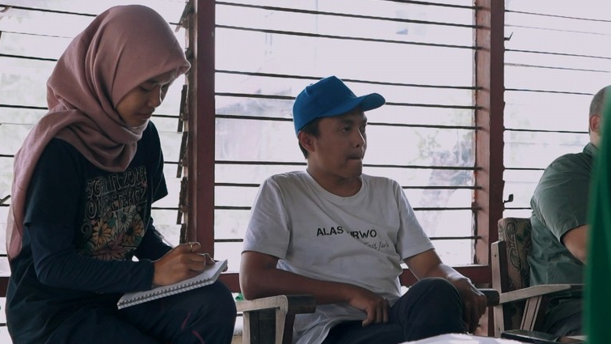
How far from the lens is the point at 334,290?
8.90 feet

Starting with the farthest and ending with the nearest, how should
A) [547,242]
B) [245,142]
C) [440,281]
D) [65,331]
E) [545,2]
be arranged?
[545,2], [245,142], [547,242], [440,281], [65,331]

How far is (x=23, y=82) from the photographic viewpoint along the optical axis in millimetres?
3434

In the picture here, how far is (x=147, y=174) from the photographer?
2512 mm

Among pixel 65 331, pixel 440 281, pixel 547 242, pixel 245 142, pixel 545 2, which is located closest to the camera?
pixel 65 331

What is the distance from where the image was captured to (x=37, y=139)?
217 centimetres

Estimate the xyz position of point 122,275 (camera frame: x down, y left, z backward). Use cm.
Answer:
(26, 47, -211)

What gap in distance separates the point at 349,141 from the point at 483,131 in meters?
1.43

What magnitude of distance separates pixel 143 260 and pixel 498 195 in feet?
8.04

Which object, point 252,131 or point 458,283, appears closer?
point 458,283

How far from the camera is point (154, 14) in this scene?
245cm

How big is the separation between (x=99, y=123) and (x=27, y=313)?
1.78 feet

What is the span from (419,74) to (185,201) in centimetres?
135

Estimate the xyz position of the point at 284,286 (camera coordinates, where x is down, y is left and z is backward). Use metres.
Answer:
(0.37, 0.07, -2.70)

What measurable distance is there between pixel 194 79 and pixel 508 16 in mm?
1747

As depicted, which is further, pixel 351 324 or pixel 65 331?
pixel 351 324

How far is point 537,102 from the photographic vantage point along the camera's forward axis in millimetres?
4377

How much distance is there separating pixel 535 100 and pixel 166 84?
2.54 m

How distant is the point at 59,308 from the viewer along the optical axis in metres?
2.13

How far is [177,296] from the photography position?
2.22 meters

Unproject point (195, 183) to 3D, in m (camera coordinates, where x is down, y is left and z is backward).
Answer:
(0.05, 0.48, -3.63)

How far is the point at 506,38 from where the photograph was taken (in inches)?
169
